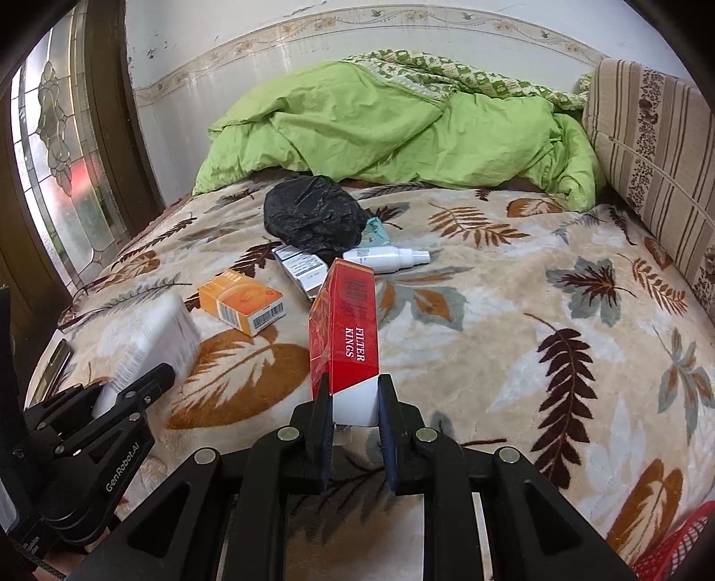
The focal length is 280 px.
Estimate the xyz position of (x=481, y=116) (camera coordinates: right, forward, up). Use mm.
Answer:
(294, 460, 437)

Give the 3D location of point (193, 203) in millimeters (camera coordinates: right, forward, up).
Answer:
(-434, 619, 287)

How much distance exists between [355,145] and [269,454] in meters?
0.56

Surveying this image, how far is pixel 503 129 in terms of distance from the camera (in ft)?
1.43

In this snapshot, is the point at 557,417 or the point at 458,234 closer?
the point at 557,417

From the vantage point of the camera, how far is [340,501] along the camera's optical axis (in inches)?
5.13

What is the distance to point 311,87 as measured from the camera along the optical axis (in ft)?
1.51

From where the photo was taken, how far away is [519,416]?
15.2cm

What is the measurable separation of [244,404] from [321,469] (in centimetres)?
13.9

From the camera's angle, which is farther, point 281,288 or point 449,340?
point 281,288

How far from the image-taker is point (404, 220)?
398mm

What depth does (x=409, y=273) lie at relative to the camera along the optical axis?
0.975 ft

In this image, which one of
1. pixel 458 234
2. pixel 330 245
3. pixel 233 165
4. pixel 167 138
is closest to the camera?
pixel 330 245

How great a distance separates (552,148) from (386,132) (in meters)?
0.42

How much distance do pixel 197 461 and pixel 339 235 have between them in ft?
0.81

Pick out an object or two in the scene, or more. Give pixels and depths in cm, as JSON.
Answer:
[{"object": "bottle", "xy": [386, 258], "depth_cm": 28.8}, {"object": "blanket", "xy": [558, 322], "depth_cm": 21.1}]

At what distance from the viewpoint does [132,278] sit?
1.207ft

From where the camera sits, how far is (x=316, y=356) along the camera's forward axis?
137mm
